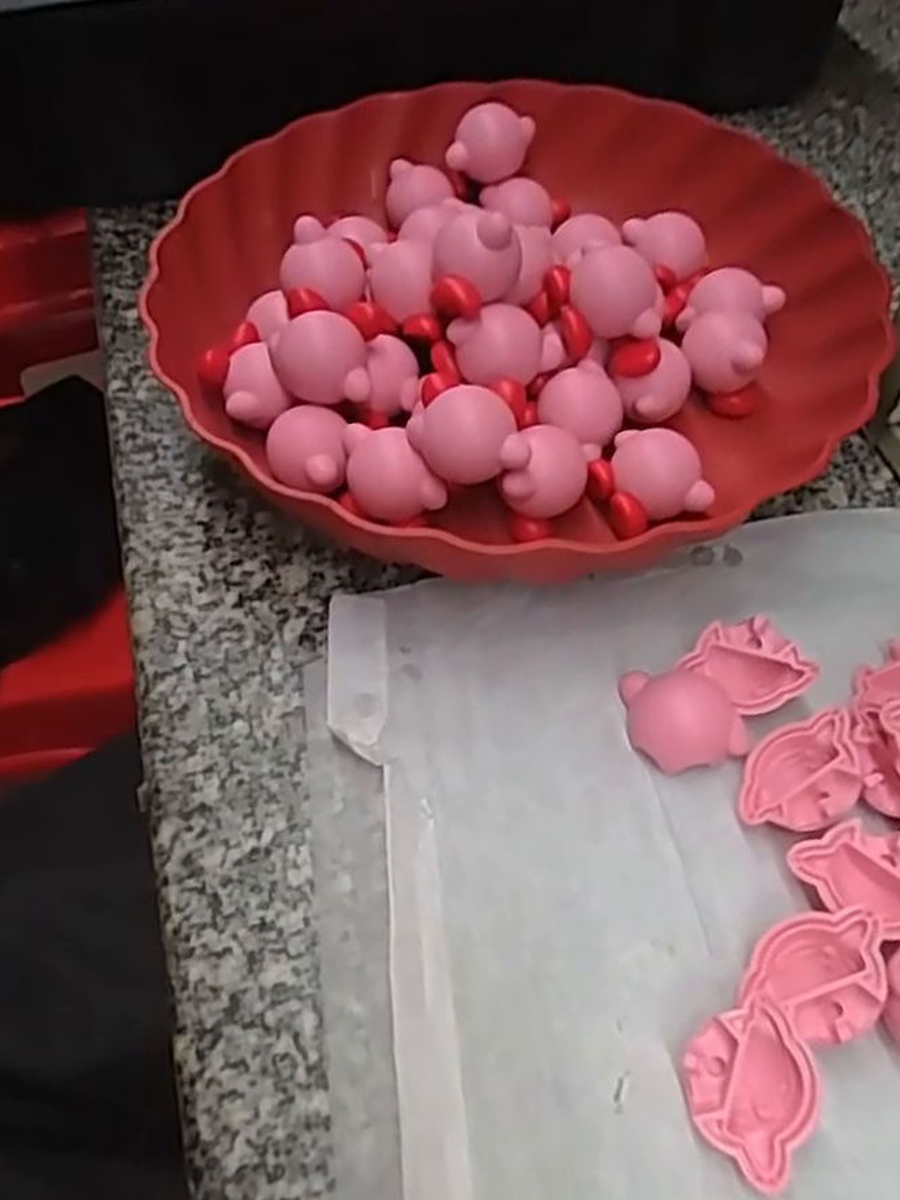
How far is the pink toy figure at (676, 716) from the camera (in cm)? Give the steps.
Edges: (626, 728), (745, 729)
Actual span ≈ 3.3 cm
Span in the image = √((745 - 626)² + (729 - 728)²) = 119 px
Focal length ≈ 940 px
Depth = focal length × actual span / span in the image = 940 × 3.3 / 119 = 26.1 cm
